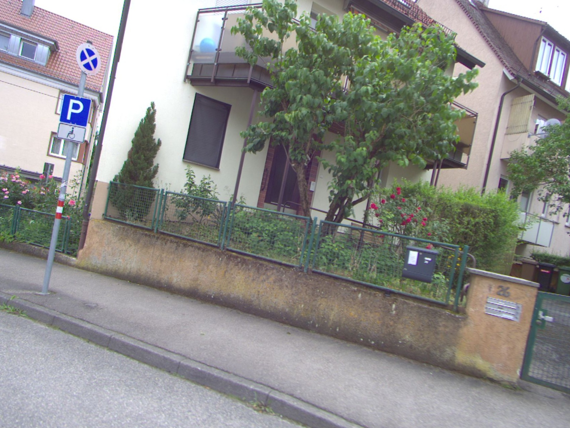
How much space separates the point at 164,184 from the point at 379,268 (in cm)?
482

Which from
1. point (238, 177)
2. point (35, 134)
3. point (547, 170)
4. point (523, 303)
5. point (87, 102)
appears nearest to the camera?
point (523, 303)

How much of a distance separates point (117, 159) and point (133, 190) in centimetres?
90

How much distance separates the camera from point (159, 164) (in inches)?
297

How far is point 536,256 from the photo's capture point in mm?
14117

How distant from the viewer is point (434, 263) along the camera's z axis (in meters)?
4.50

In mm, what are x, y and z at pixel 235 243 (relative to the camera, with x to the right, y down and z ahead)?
(-904, 511, 6304)

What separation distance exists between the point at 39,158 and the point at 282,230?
82.2 feet

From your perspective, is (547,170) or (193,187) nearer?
(193,187)

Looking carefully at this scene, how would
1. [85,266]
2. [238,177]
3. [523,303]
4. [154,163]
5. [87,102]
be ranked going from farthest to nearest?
[238,177]
[154,163]
[85,266]
[87,102]
[523,303]

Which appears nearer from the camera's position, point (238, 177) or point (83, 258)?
point (83, 258)

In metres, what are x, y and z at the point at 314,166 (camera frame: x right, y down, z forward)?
(0.78, -1.22, 9.46)

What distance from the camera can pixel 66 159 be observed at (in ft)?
82.0

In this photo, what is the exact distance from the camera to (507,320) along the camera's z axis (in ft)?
13.7

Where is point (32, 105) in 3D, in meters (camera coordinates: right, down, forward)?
(-17.43, -7.18, 23.70)

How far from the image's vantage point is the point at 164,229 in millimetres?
6713

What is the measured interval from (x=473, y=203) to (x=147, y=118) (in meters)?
6.87

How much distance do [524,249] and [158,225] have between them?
17052mm

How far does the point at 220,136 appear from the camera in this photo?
8.30 m

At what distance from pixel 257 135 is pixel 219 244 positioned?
2080mm

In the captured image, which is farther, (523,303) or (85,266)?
(85,266)

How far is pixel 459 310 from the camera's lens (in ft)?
14.6

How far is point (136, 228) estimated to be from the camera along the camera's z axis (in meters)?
6.67
